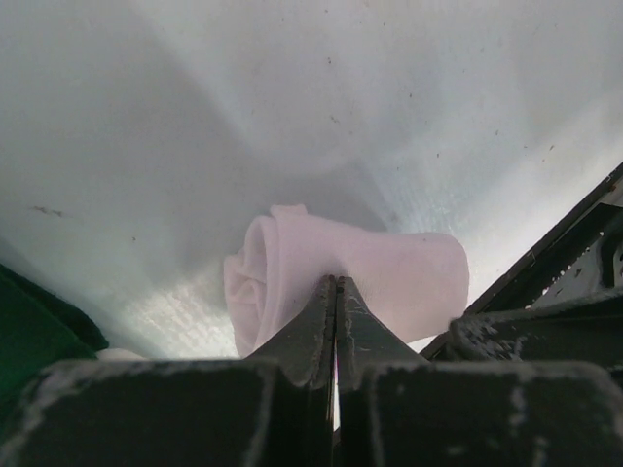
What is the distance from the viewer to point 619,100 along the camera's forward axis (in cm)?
25.6

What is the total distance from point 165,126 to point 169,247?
1.63 inches

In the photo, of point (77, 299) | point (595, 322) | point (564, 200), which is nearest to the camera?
point (595, 322)

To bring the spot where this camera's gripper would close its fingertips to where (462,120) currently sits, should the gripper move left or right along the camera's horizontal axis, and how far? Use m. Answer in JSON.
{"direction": "right", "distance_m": 0.064}

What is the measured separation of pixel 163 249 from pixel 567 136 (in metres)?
0.234

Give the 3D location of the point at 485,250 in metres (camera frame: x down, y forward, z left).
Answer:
(0.010, 0.236, -0.101)

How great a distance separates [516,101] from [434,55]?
6.3 centimetres

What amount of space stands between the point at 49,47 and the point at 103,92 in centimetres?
1.6

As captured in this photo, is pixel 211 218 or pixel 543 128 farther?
pixel 543 128

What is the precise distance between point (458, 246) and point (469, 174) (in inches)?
2.60

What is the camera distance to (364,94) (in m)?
0.168

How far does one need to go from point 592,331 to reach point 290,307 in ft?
0.309

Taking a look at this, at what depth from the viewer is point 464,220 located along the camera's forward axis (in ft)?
0.723

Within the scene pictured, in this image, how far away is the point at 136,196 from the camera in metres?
0.141

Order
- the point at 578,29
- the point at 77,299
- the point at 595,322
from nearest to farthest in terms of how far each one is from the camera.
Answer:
the point at 595,322
the point at 77,299
the point at 578,29

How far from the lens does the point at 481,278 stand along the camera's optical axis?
0.243 meters

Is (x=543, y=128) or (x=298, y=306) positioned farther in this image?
(x=543, y=128)

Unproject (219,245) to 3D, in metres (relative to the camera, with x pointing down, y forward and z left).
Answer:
(0.005, 0.160, 0.034)

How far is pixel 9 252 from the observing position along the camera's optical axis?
5.09 inches

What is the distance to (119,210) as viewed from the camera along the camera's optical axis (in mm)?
140

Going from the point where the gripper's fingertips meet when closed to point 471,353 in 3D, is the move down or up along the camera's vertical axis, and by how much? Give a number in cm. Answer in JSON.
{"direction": "down", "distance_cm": 1.8}

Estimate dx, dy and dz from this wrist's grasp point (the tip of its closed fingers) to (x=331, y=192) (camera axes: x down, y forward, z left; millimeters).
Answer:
(-36, 26, 1)

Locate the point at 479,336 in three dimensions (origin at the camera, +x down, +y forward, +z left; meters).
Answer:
(0.032, 0.125, -0.052)

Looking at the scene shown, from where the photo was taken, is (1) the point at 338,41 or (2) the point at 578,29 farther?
(2) the point at 578,29

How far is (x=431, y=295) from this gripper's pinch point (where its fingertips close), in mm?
37

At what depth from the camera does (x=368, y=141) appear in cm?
17.6

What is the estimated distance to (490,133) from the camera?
0.209 m
